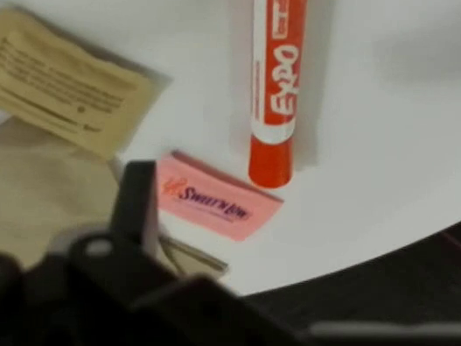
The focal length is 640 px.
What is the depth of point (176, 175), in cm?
27.7
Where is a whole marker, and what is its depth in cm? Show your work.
Pixel: (281, 31)
Opposite edges: (251, 39), (303, 43)
Size in pixels = sqrt((303 - 251)**2 + (43 - 39)**2) = 52 px
True size ~ 1.8 cm
Depth = focal length * true size / size in pixels = 640 * 1.8 / 52 = 22.2 cm
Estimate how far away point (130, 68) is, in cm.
24.0
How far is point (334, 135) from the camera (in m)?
0.264
